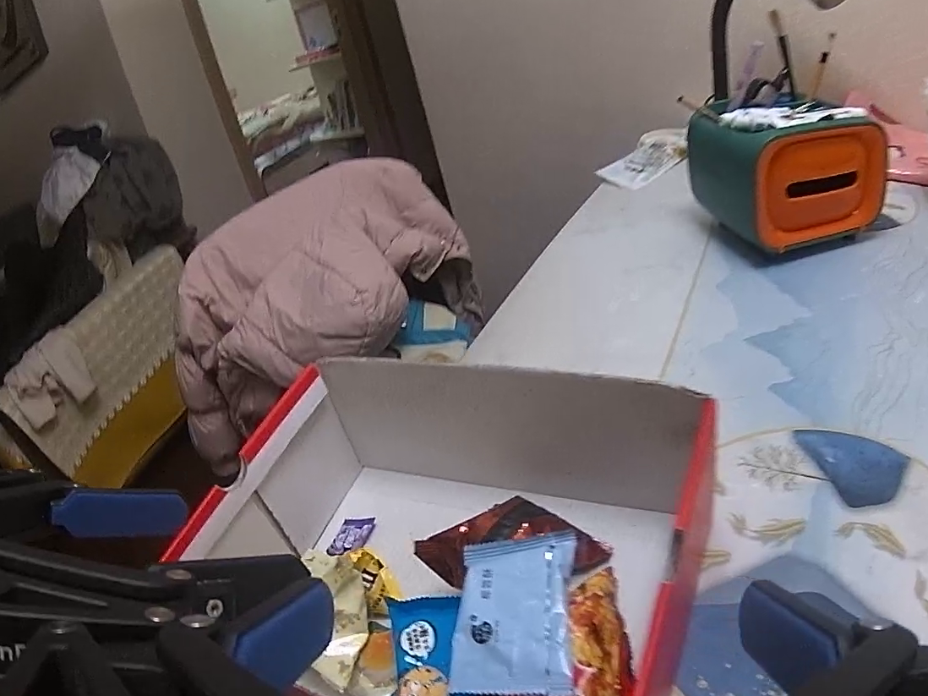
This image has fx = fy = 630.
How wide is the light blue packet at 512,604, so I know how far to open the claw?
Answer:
52mm
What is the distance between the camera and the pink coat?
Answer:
930mm
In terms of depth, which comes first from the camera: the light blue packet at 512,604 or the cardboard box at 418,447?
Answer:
the light blue packet
